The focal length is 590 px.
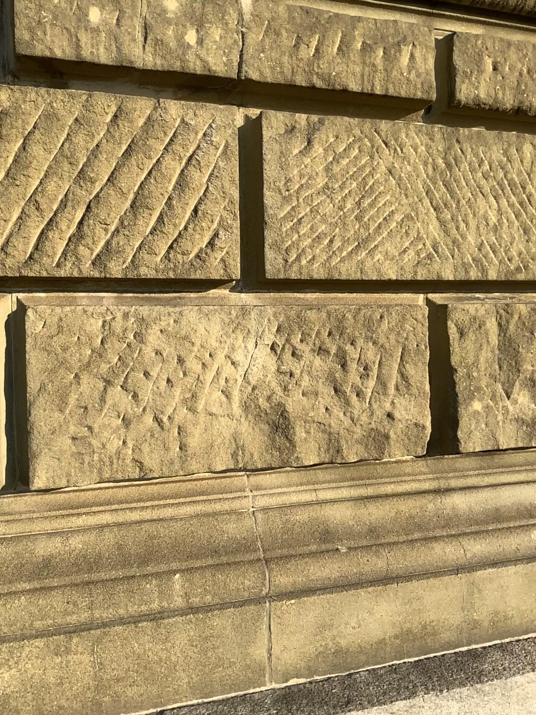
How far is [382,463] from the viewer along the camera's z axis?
70.0 inches

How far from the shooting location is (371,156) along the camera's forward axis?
1.64 m

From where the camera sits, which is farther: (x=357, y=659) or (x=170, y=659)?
(x=357, y=659)

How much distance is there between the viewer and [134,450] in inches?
58.9

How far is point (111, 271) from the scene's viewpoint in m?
1.46

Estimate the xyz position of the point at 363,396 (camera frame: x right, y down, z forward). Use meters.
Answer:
(0.27, 0.13, 1.67)

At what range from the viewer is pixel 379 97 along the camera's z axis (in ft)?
5.60

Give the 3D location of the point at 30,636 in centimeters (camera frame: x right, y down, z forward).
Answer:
(-54, 65, 135)

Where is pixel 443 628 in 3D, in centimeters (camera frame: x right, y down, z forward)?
(49, 77, 165)

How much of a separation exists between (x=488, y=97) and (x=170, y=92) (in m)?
0.94

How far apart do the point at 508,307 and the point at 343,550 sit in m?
0.87

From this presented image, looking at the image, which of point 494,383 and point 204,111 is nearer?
point 204,111

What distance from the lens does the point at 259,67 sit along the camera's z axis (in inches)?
60.4

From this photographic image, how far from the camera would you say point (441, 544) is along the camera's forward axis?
5.43 feet

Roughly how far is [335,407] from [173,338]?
486 millimetres

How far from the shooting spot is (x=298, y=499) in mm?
1665

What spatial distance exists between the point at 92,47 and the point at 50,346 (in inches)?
28.5

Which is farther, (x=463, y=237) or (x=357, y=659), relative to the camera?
(x=463, y=237)

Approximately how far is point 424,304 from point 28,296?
44.0 inches

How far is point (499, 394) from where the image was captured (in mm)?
1771

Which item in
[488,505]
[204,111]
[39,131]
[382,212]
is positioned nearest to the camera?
[39,131]

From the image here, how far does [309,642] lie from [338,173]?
1238 mm

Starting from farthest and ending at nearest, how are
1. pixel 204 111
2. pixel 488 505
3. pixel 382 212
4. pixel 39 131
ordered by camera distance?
pixel 488 505, pixel 382 212, pixel 204 111, pixel 39 131
